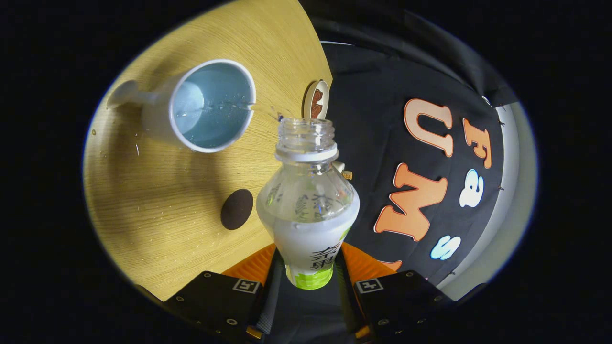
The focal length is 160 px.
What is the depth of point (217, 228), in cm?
28.2
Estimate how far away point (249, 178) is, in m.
0.357
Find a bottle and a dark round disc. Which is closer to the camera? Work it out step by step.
Bottle: pixel (308, 200), depth ≈ 7.8 cm
Dark round disc: pixel (236, 209), depth ≈ 33.6 cm
Compare the depths: 7.8 < 33.6
Closer: bottle
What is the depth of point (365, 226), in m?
0.625
